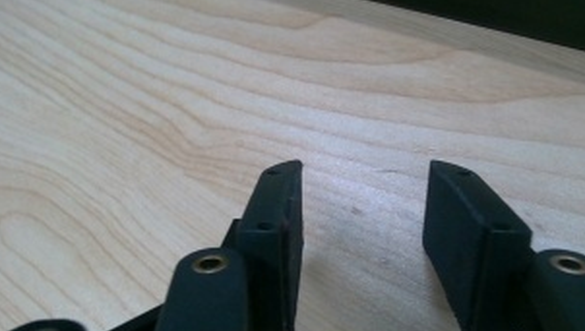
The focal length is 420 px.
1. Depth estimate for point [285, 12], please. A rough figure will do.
18 cm
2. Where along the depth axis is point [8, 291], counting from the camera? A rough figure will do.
13 cm
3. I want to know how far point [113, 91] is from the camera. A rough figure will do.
18 cm
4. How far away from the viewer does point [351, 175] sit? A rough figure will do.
12 cm
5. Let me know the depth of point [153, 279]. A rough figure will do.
12 cm
